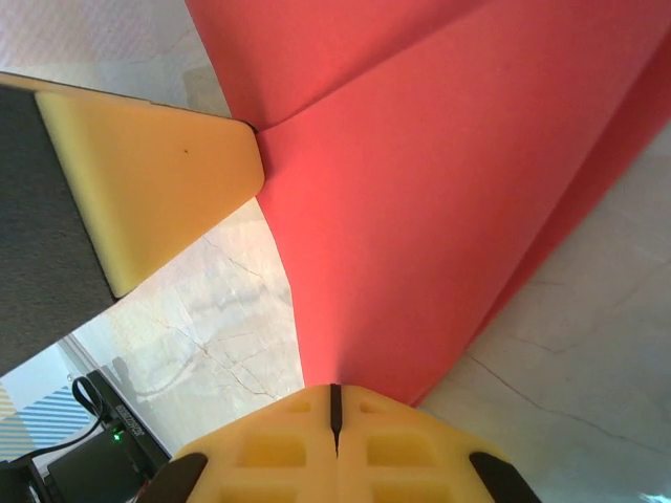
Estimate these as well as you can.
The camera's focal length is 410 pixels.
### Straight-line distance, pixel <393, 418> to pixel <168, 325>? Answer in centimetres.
approx. 14.9 cm

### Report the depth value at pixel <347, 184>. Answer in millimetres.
approx. 79 mm

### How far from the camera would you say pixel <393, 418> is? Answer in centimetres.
approx. 7.3 cm

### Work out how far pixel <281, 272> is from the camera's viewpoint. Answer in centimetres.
approx. 10.9 cm

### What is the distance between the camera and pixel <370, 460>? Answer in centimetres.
approx. 6.9 cm

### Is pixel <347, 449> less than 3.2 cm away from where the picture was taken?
no

